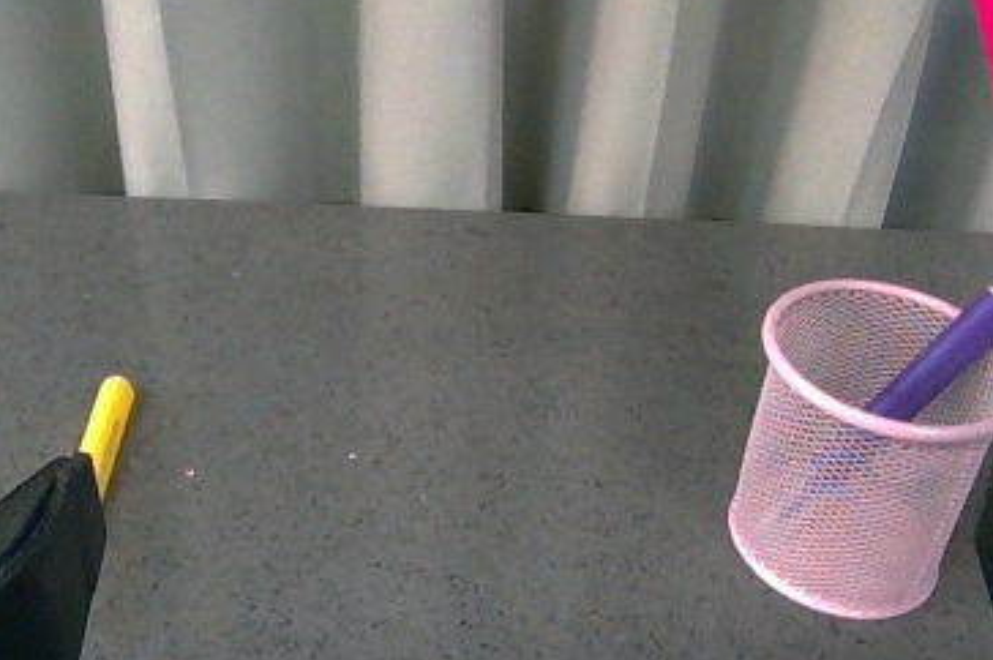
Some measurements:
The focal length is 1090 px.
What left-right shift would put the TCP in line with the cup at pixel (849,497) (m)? The horizontal offset in the image from the tool tip to the cup at pixel (849,497) is 0.139 meters to the right.
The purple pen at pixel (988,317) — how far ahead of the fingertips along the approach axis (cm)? To be level with the purple pen at pixel (988,317), the gripper must still advance 24.4 centimeters.
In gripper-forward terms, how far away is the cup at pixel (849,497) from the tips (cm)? In the pointing direction, the distance still to close between the jaws and the cup at pixel (849,497) is 21.0 centimeters.
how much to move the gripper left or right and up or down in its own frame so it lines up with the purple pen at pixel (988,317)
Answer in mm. Aligning the claw with the purple pen at pixel (988,317) in the gripper's frame takes 189 millimeters to the right and 137 millimeters down.
